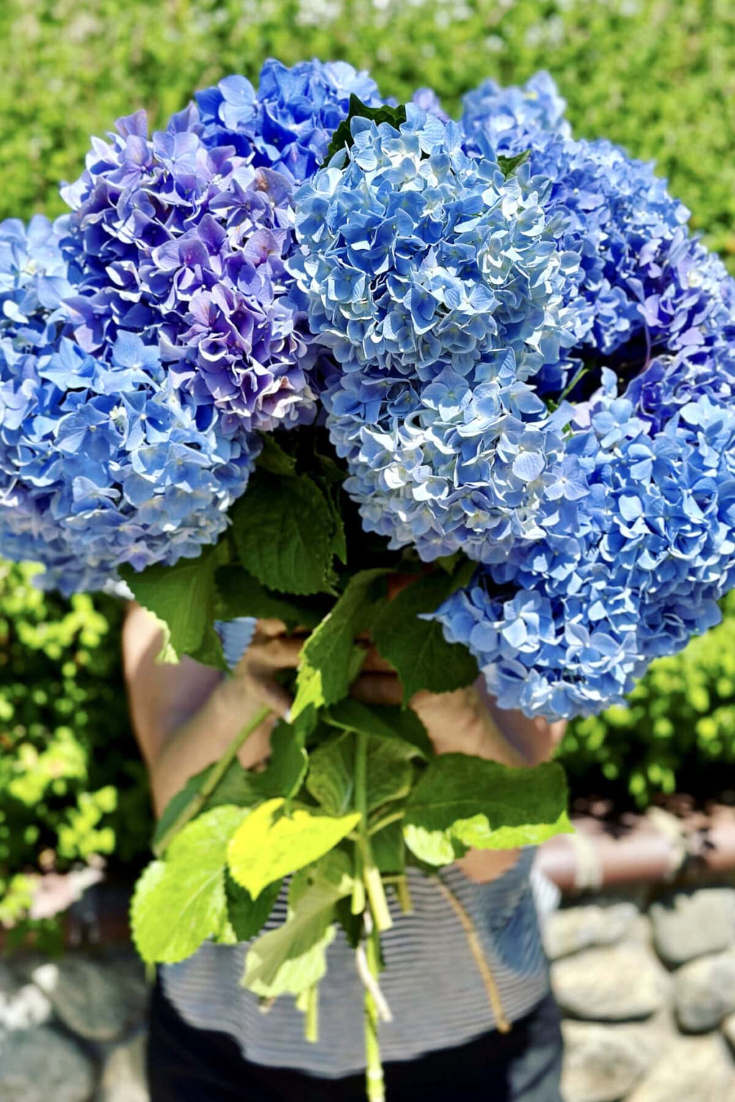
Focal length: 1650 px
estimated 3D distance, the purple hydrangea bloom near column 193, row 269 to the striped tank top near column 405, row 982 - 2.3 feet.
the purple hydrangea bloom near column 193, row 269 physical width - 0.5 feet.
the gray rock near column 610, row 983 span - 0.5 feet.
